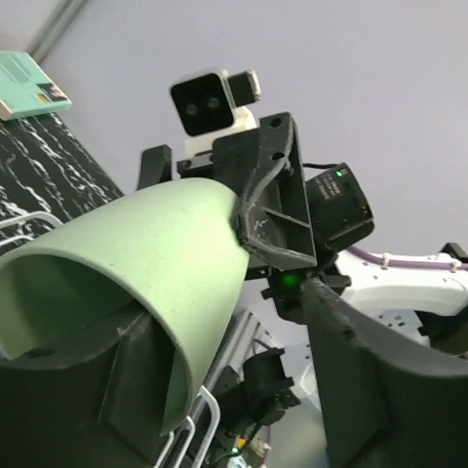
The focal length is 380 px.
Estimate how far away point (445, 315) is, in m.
0.459
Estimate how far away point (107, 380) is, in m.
0.073
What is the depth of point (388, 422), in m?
0.065
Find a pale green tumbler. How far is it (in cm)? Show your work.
Position in the image: (161, 248)
Edges: (41, 236), (227, 324)
Span in pixels = √((227 − 41)² + (324 − 236)²) = 206 px
Physical span ≈ 6.8 cm
Depth = focal length × physical span ÷ span in pixels = 380 × 6.8 ÷ 206 = 12.5 cm
